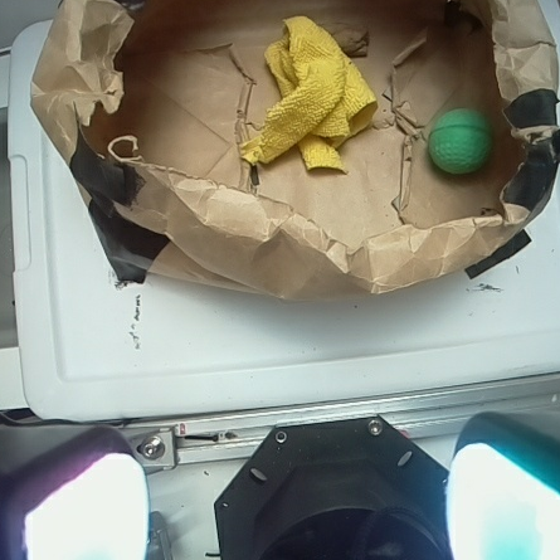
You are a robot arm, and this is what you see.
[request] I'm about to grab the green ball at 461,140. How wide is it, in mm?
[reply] About 39 mm.
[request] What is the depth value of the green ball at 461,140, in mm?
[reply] About 251 mm.
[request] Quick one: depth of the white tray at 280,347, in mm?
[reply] About 275 mm.
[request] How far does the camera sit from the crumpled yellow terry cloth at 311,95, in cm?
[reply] About 23.9 cm.
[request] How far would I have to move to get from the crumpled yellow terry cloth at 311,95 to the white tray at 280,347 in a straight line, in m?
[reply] About 0.156 m.
